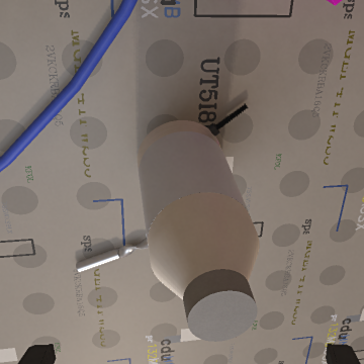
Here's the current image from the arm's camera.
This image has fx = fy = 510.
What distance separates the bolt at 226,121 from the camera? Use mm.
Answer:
308 mm.
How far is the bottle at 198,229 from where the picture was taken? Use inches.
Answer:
9.0 in.
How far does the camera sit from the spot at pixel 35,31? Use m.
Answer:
0.271 m.
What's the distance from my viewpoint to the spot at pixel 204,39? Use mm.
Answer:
285 mm.
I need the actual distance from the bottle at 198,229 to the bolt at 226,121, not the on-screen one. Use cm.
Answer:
10.1 cm.
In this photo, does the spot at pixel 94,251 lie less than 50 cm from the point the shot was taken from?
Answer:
Yes.
